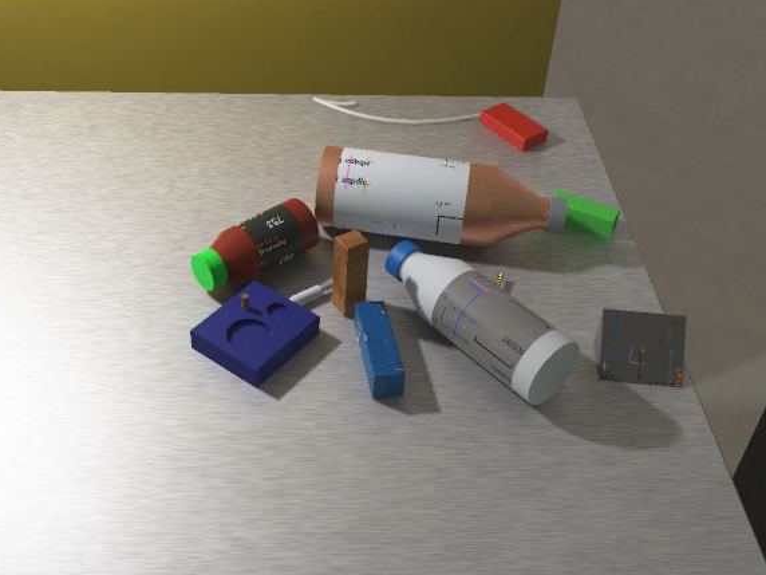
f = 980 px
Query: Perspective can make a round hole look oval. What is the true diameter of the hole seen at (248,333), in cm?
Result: 3
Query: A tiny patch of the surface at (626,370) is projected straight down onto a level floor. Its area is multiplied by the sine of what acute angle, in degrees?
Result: 46
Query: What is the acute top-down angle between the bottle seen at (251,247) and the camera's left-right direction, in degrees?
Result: 43
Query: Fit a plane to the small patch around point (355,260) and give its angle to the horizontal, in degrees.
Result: 90
